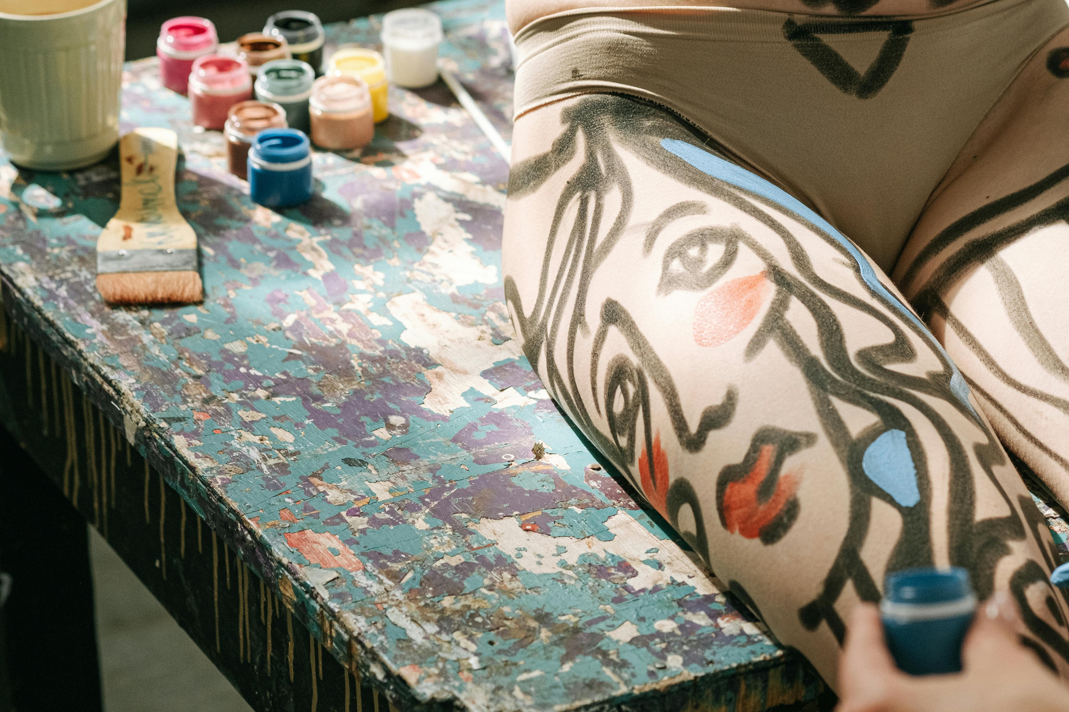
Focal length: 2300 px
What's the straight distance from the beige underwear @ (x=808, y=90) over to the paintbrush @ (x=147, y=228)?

It comes to 36.8 centimetres.

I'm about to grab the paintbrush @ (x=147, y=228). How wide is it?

5.0 centimetres wide.

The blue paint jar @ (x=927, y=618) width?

Around 3.7 centimetres, I'd say.

